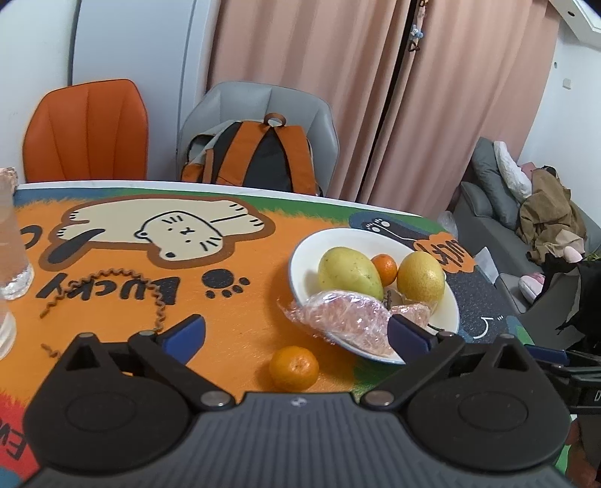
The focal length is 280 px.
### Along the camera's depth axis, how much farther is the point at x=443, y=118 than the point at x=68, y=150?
0.81 m

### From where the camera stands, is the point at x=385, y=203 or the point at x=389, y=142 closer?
the point at x=389, y=142

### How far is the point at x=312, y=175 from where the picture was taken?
0.72 m

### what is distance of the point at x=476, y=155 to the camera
1.73 m

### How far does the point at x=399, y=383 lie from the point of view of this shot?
0.06 m

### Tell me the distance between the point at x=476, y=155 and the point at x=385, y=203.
0.87 m

